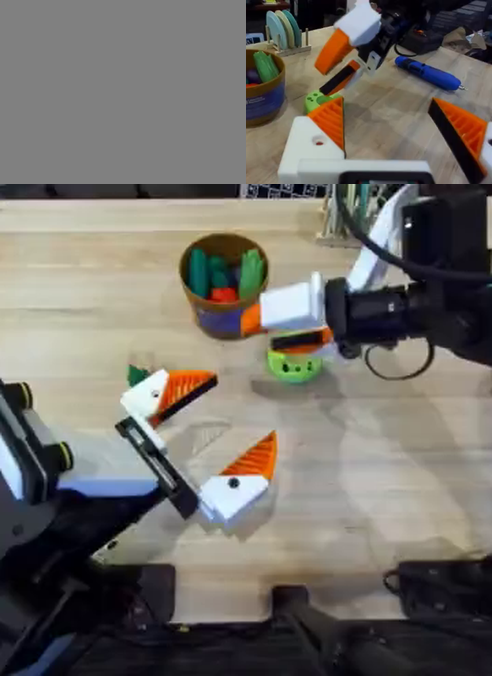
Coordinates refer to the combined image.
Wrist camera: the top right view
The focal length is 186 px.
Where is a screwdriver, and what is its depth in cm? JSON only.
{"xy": [427, 72], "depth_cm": 56.1}
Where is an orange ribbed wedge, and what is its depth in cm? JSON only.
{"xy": [330, 120], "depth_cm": 13.2}
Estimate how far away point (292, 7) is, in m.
2.655
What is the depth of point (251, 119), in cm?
33.1
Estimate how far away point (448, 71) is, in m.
0.669
